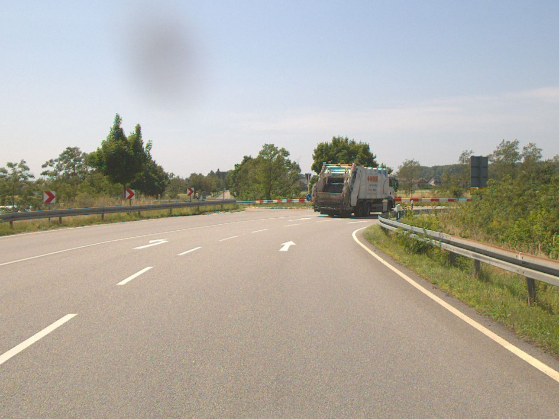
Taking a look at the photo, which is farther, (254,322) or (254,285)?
(254,285)

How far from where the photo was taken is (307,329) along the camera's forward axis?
26.6 feet

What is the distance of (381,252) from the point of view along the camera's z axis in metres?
19.3

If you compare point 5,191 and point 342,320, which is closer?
point 342,320

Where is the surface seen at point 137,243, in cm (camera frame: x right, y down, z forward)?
(-452, 103, 2226)

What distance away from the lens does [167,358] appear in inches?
264

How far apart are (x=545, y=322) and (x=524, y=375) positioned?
203 cm

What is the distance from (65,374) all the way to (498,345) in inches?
171

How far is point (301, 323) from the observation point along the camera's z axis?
8.63m

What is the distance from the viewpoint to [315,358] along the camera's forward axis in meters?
6.75

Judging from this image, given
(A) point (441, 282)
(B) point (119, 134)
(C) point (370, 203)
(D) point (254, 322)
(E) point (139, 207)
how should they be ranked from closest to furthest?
(D) point (254, 322) < (A) point (441, 282) < (E) point (139, 207) < (C) point (370, 203) < (B) point (119, 134)

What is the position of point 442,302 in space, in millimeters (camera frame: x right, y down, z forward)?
(2403, 1311, 10286)

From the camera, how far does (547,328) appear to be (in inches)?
309

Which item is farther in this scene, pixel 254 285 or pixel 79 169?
pixel 79 169

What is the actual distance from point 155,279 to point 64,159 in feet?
230

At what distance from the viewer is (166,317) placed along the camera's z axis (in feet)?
29.0

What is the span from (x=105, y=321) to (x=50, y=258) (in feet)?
29.5

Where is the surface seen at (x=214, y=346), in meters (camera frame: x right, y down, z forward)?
(-0.67, 1.33, 7.19)

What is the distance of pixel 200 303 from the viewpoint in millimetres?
10022

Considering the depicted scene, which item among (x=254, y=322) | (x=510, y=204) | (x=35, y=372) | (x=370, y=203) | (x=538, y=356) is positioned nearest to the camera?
(x=35, y=372)

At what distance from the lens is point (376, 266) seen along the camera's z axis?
50.9 ft

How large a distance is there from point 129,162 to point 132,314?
47.0 metres

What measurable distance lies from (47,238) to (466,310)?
58.5ft
